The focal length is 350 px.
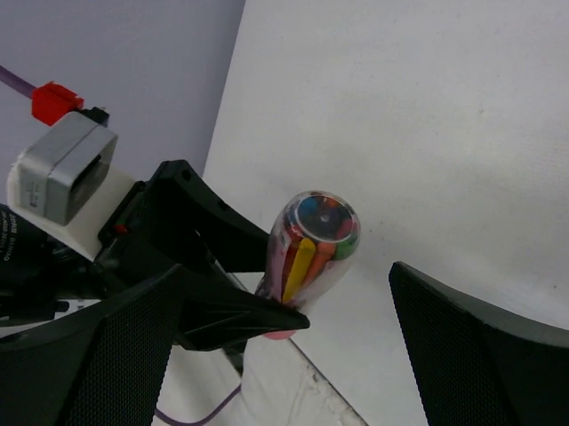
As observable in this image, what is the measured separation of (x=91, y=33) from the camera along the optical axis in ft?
1.966

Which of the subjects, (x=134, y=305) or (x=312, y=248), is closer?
(x=134, y=305)

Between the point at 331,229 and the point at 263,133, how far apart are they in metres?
0.407

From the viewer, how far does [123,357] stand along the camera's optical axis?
3.59 inches

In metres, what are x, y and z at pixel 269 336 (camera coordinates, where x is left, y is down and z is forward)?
(0.016, 0.085, 0.250)

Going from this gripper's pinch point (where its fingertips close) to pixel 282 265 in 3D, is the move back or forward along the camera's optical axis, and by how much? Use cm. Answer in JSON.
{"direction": "forward", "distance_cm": 4.4}

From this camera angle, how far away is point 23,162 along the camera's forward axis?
147 millimetres

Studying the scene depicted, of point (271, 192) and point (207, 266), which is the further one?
point (271, 192)

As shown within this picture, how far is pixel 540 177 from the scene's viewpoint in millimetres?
245

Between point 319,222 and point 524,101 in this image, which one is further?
point 524,101

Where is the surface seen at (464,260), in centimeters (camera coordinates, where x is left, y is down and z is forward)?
(-14.0, 3.4, 28.2)

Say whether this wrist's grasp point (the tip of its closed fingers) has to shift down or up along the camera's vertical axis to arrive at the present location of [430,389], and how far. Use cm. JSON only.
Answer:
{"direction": "down", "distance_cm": 3.4}

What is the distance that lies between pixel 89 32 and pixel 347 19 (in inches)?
18.03

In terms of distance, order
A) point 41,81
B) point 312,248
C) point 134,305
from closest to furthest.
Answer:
1. point 134,305
2. point 312,248
3. point 41,81

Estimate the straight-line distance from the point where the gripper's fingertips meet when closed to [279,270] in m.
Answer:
0.050

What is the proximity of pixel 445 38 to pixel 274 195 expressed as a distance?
291mm

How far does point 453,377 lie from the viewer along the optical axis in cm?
9.1

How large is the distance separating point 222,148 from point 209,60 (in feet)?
0.647

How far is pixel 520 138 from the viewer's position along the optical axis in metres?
0.258

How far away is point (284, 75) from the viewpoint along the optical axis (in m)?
0.528

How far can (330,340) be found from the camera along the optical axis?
393mm

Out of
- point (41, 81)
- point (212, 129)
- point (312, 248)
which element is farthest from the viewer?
point (212, 129)

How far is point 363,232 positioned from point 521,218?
5.95 inches

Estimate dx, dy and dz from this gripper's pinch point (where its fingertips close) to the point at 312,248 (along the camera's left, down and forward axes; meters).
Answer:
(-0.012, -0.003, 0.029)

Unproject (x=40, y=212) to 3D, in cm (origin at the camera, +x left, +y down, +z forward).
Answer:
(12.0, -0.3, 16.5)

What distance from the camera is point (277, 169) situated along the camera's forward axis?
516 mm

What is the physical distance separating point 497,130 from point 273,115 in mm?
342
